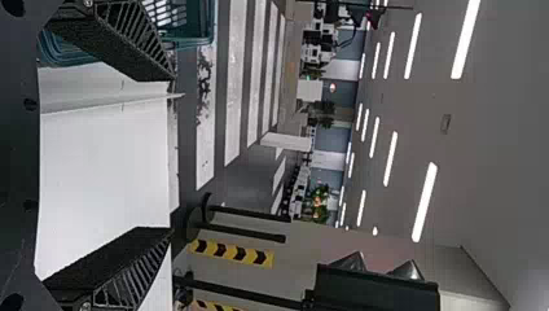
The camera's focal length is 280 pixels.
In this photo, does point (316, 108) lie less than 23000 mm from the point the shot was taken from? yes
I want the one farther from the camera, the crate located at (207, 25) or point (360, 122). Of the crate located at (207, 25) and point (360, 122), the camera is farther from point (360, 122).
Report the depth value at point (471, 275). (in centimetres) From where the picture was taken, point (471, 275) is about 248.4 cm away.
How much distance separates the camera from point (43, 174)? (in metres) In this image, the depth of point (43, 174) is roughly 0.364 m.
